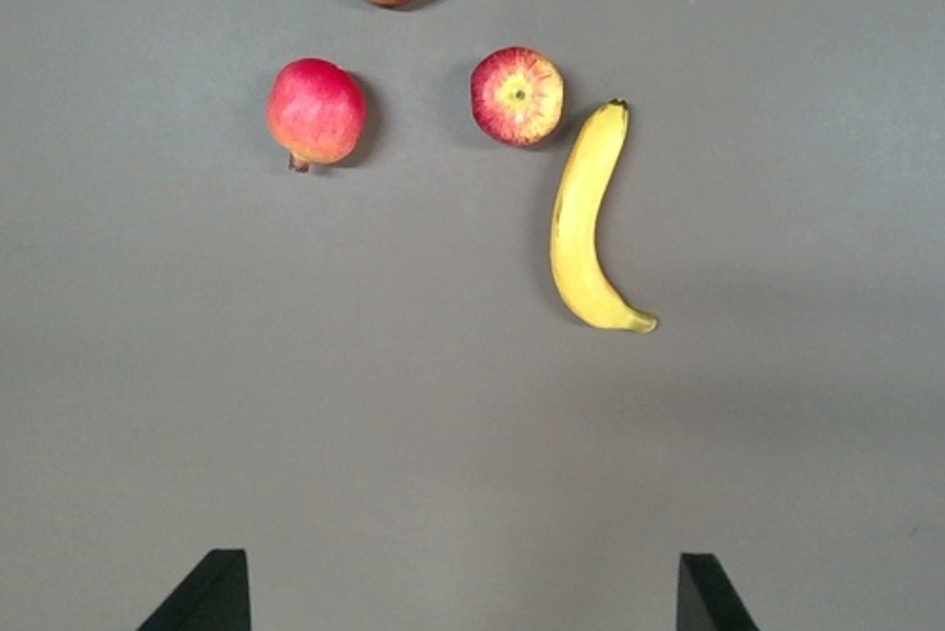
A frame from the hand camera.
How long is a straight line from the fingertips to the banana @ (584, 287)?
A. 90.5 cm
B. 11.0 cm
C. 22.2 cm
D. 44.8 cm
D.

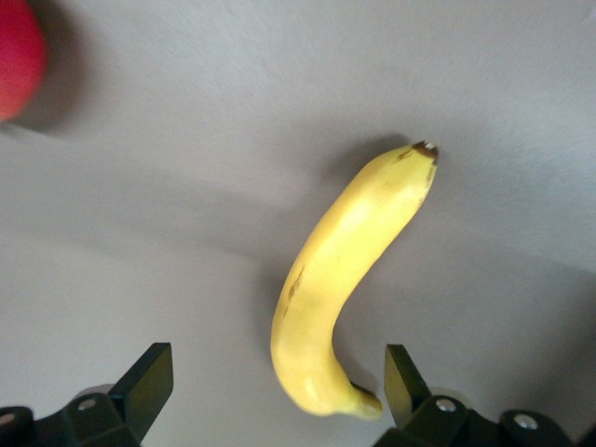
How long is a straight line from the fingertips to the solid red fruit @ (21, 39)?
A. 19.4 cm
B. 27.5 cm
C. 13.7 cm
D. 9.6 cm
A.

